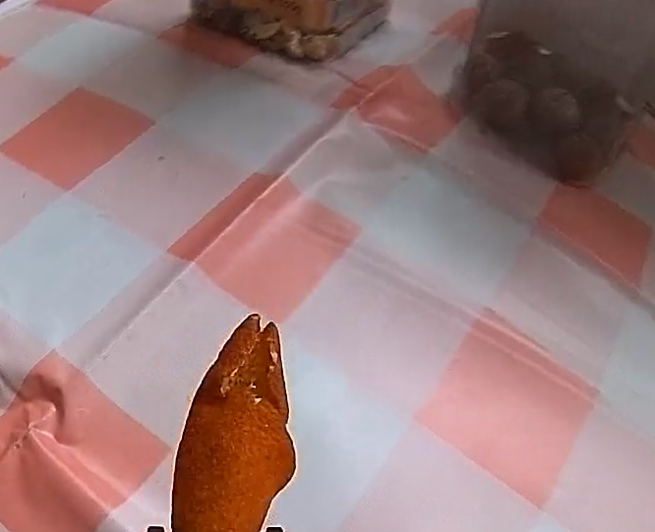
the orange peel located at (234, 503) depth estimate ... 11 centimetres
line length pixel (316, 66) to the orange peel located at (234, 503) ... 26 centimetres
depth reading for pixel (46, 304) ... 21 centimetres
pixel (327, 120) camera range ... 29 centimetres
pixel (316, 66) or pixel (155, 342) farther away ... pixel (316, 66)
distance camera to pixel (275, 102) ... 29 centimetres
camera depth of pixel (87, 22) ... 33 centimetres
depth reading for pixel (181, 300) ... 21 centimetres
